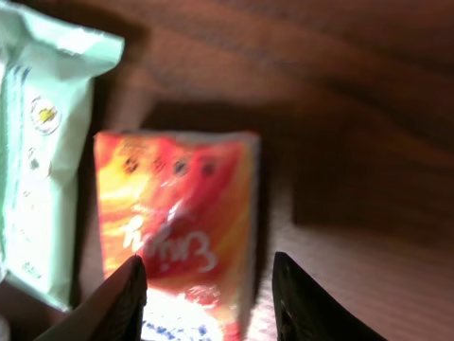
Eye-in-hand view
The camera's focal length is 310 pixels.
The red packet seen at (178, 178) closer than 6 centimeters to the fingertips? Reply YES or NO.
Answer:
YES
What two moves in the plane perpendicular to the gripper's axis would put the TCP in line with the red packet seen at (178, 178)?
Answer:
0.7 centimeters left / 3.1 centimeters up
